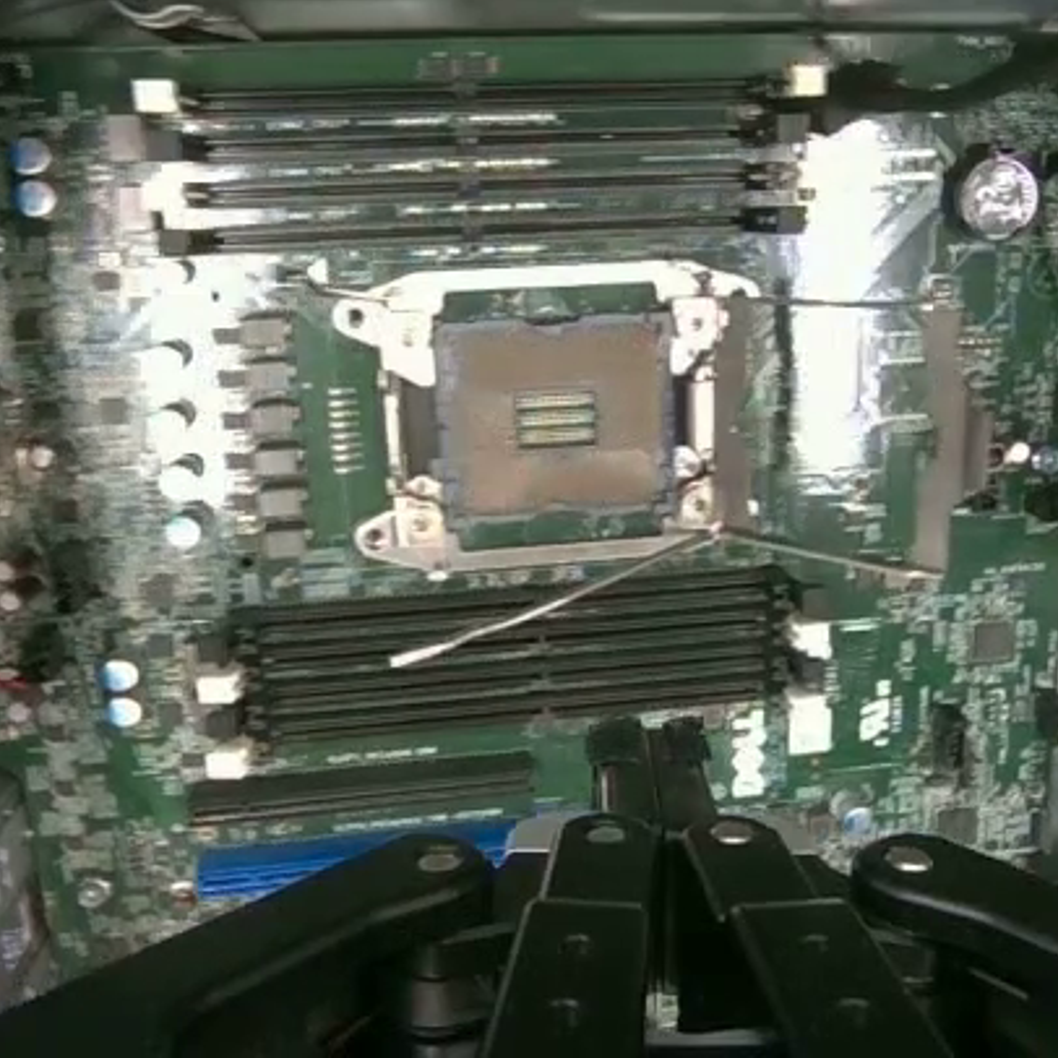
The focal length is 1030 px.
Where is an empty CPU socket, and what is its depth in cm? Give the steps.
Position in the image: (551, 410)
Opposite edges: (384, 424), (735, 406)
Span in pixels = sqrt((735 - 384)^2 + (424 - 406)^2) = 351 px
Physical span ≈ 8.8 cm
Depth = focal length * physical span / span in pixels = 1030 * 8.8 / 351 = 25.8 cm
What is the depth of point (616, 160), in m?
0.244
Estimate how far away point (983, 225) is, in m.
0.256
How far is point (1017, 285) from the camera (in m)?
0.266
